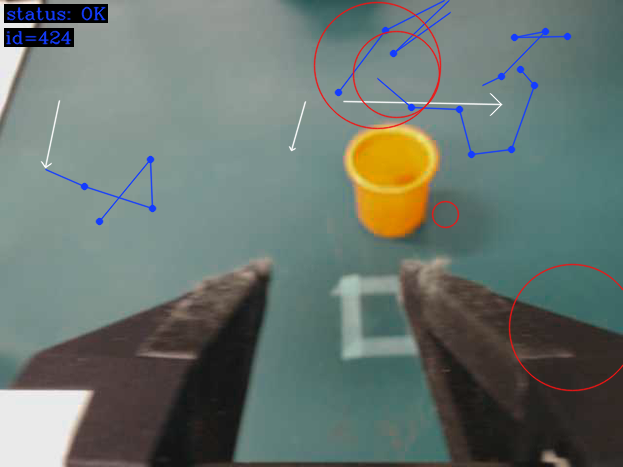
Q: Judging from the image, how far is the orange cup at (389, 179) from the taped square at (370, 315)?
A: 102mm
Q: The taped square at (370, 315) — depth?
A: 408mm
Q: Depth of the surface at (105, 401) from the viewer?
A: 80mm
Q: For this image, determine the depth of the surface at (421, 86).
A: 521mm
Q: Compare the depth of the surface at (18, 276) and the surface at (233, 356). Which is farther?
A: The surface at (18, 276)
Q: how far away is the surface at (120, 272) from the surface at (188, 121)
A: 147mm
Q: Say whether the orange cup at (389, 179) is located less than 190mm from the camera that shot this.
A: No
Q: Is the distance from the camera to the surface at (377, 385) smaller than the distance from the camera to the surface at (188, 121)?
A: Yes
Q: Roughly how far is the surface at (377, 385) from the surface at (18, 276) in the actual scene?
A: 265mm
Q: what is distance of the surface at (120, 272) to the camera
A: 444mm
